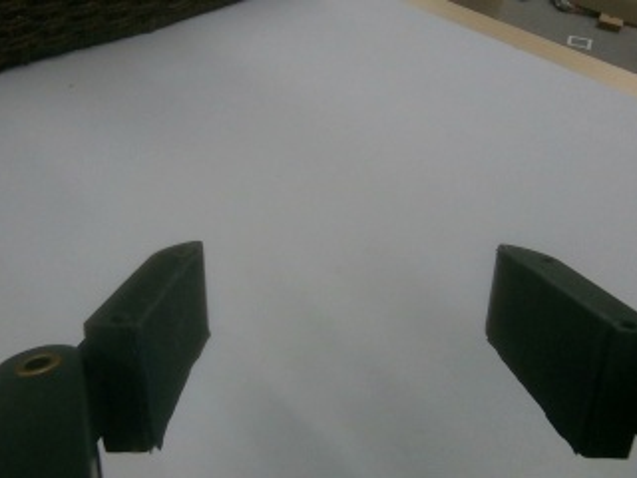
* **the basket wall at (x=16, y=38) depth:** 12 in
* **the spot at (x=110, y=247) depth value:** 8 in
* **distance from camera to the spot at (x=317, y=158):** 11 in
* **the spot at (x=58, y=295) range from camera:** 8 in
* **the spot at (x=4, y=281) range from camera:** 8 in
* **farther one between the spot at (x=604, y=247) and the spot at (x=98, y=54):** The spot at (x=98, y=54)
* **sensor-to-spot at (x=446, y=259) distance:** 9 in
